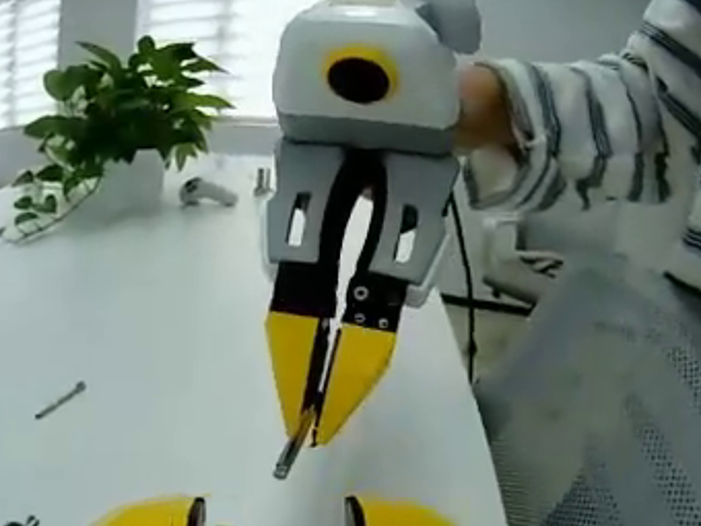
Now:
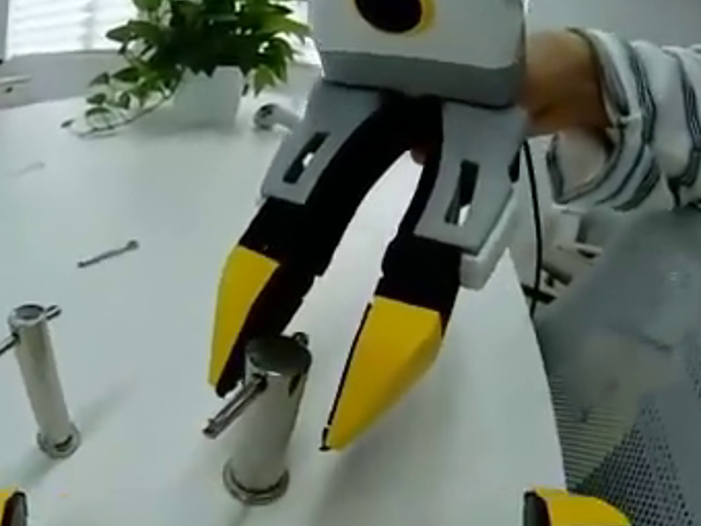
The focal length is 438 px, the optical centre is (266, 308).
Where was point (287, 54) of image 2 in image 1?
[204, 126]
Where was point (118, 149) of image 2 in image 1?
[53, 253]
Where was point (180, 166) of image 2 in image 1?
[113, 272]
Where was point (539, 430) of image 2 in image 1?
[483, 511]
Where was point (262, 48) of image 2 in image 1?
[178, 124]
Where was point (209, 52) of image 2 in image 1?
[126, 140]
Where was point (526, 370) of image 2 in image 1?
[468, 449]
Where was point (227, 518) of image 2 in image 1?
out of view
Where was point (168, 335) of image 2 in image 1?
[130, 487]
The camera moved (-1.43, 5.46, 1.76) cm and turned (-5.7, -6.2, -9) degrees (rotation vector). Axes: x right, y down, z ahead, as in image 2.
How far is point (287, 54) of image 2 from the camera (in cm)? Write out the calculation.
Match in image 1: (204, 126)
Lens distortion: too large to triangulate
Depth ≈ 80.8 cm
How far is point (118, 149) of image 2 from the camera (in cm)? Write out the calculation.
Match in image 1: (53, 253)
Lens distortion: too large to triangulate
Depth ≈ 58.0 cm
